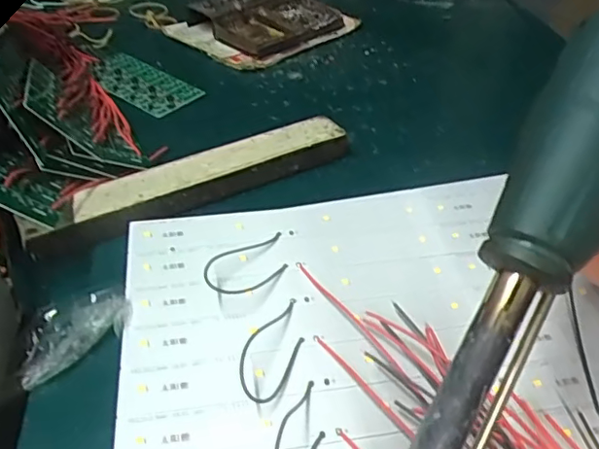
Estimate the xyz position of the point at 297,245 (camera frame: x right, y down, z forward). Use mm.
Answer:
(-1, 11, 298)

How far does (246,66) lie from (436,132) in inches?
6.74

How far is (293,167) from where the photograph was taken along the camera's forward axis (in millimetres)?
356

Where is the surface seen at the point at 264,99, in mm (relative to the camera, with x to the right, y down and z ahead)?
(-27, -96, 434)

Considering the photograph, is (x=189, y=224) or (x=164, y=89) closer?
(x=189, y=224)

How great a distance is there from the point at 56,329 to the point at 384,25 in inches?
16.80

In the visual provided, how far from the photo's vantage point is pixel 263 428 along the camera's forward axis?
22.2 centimetres

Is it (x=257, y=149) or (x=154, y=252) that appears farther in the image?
(x=257, y=149)

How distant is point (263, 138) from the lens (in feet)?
1.184

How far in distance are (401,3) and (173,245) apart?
0.425 meters

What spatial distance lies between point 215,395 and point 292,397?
3.2 cm

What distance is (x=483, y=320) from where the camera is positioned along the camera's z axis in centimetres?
16.5

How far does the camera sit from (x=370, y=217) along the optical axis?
31.8 cm

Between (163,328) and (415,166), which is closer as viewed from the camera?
(163,328)

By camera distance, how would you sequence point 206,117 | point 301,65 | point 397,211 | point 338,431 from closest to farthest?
point 338,431 < point 397,211 < point 206,117 < point 301,65

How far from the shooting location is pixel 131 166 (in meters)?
0.331

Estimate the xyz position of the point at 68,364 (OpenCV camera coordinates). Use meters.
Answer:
(-0.100, 0.061, 0.244)

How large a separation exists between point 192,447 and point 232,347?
0.157ft

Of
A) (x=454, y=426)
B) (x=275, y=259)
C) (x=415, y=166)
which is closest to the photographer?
(x=454, y=426)

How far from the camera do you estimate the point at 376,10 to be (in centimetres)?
57.7

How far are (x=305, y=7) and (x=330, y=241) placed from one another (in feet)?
1.108

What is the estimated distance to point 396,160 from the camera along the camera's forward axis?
0.377 meters

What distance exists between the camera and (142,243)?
29.5 cm
